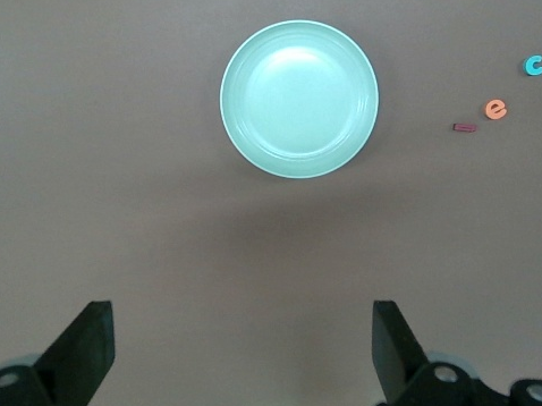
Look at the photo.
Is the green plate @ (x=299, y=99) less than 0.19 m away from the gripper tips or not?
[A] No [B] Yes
A
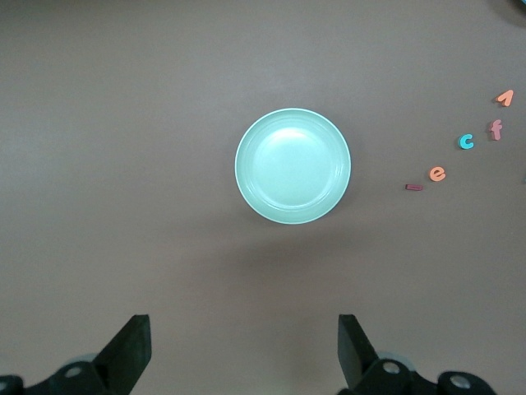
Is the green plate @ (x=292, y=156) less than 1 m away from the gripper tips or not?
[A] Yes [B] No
A
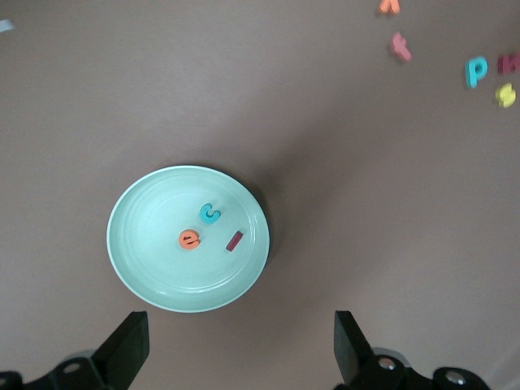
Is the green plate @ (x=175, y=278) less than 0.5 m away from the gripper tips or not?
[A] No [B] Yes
B
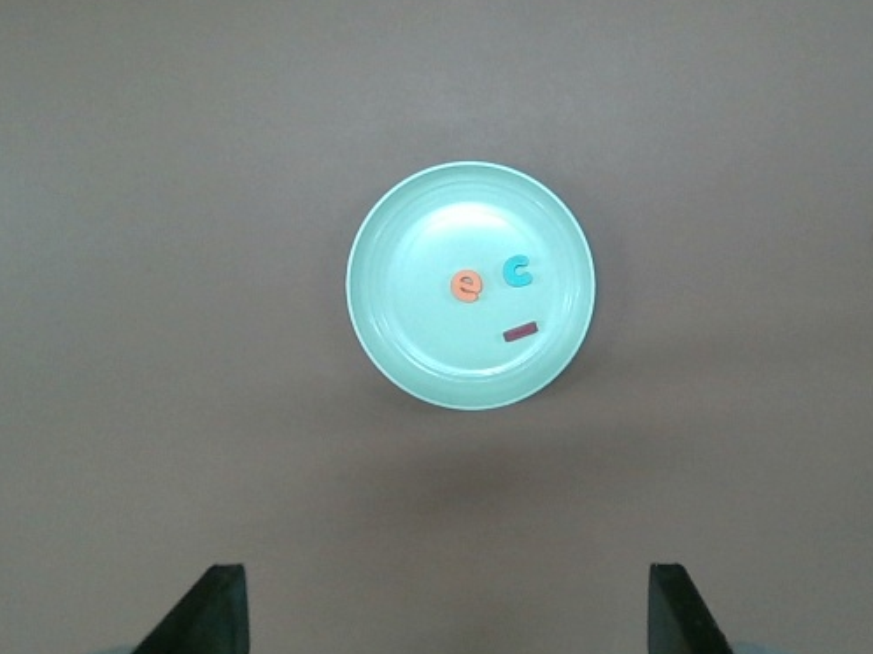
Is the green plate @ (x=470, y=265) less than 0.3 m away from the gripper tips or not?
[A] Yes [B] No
B
